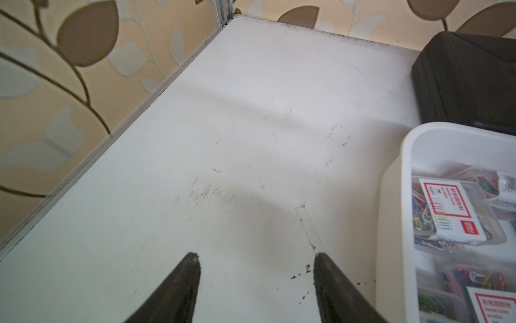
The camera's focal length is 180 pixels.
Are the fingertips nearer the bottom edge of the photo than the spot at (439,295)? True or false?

false

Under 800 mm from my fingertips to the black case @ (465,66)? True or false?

true

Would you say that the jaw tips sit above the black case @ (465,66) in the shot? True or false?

false

